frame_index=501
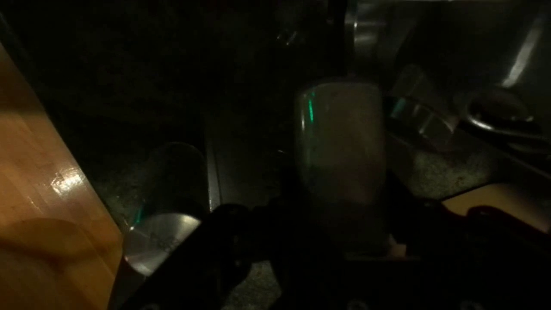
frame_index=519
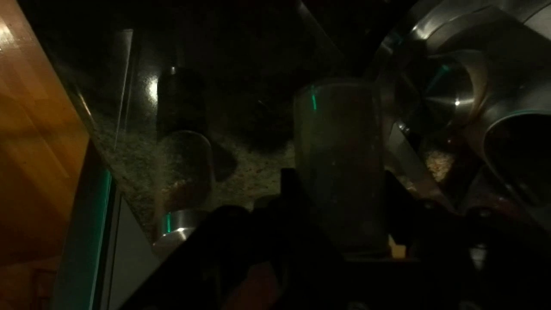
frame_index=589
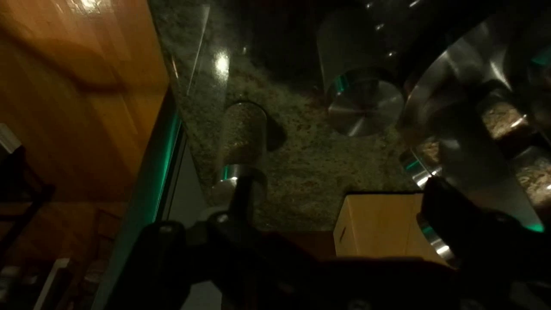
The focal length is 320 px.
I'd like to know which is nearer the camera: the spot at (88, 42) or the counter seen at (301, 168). the counter seen at (301, 168)
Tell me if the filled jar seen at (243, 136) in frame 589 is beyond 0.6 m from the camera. no
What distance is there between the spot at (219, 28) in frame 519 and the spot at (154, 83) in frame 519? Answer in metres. 0.057 m
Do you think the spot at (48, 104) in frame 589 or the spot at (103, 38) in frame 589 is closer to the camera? the spot at (103, 38) in frame 589
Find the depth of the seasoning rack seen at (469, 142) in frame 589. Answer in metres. 0.224 m
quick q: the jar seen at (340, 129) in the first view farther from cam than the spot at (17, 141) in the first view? no
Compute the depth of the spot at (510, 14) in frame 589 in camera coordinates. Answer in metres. 0.208 m
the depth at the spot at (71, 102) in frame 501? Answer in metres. 0.203 m
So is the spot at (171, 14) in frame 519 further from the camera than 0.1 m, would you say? yes
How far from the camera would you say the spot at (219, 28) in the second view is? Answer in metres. 0.196 m
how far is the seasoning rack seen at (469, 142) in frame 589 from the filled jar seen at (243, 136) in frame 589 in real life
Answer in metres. 0.171 m
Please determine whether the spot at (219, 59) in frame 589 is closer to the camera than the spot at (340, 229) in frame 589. yes
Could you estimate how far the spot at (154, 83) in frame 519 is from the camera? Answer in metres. 0.212 m
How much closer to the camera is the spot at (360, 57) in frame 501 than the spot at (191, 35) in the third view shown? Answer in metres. 0.032 m
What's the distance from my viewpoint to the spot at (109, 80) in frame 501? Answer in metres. 0.203 m
